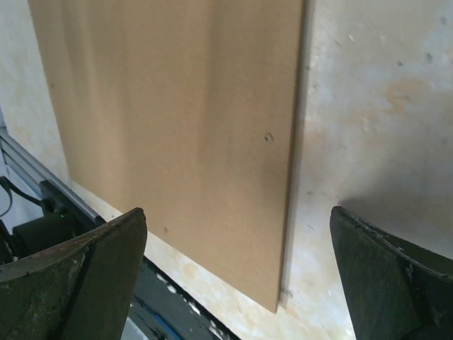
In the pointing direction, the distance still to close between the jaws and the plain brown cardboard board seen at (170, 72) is 0.095 meters.
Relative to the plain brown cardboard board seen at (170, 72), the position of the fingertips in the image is lower.
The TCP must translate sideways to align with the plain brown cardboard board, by 0.045 meters to the left.
